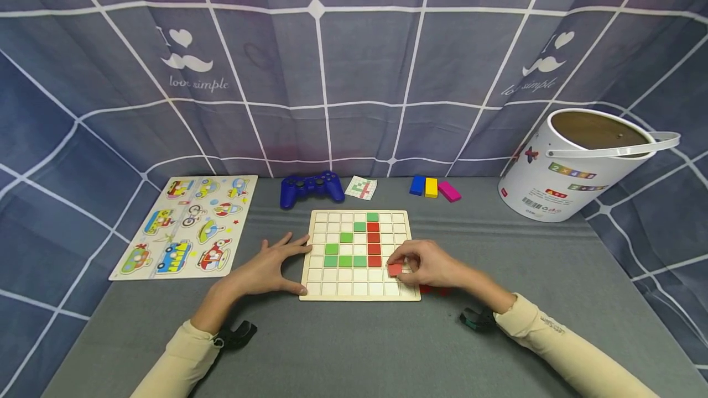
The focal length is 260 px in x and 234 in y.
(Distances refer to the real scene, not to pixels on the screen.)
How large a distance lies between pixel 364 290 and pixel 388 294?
0.150 feet

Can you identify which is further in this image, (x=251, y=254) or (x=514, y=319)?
(x=251, y=254)

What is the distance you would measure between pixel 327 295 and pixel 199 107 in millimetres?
482

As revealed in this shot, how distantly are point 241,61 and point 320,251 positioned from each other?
0.407 meters

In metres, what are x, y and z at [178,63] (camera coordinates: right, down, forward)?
(-0.311, -0.261, 0.444)

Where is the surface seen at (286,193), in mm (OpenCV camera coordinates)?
(-166, -15, 600)

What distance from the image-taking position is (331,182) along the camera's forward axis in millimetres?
608

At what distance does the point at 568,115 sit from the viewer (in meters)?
0.539

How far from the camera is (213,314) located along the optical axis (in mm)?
368

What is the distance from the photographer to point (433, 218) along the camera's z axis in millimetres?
593

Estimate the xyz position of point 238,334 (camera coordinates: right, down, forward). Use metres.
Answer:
(-0.185, 0.236, 0.399)

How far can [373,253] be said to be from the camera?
525 millimetres

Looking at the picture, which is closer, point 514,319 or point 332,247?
point 514,319

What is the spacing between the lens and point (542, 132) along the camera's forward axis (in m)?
0.506

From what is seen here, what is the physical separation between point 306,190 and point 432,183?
316 millimetres

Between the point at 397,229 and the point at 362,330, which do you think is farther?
the point at 397,229

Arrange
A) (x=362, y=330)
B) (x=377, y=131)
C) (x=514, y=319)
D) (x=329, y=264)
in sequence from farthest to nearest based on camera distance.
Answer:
(x=377, y=131), (x=329, y=264), (x=362, y=330), (x=514, y=319)

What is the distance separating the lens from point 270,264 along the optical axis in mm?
430

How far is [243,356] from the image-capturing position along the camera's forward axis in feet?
1.338

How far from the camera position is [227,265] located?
506mm

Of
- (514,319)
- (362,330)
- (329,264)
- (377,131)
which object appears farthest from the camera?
(377,131)

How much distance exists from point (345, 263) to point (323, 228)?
0.345 ft

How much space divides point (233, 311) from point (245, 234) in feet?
0.566
